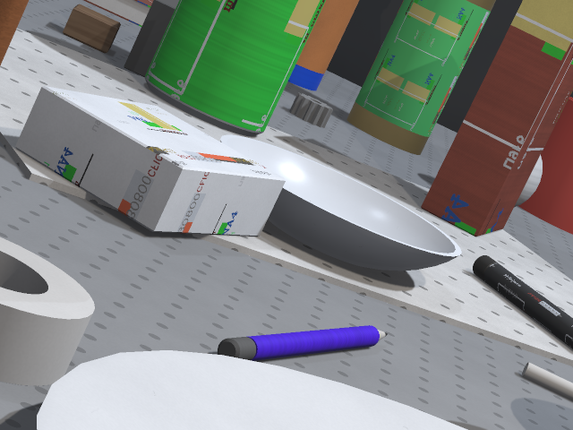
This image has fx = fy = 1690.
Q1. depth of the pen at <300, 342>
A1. Approximately 21.8 inches

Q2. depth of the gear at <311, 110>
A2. Approximately 44.8 inches

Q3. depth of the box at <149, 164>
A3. Approximately 24.6 inches

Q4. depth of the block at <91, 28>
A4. Approximately 39.9 inches

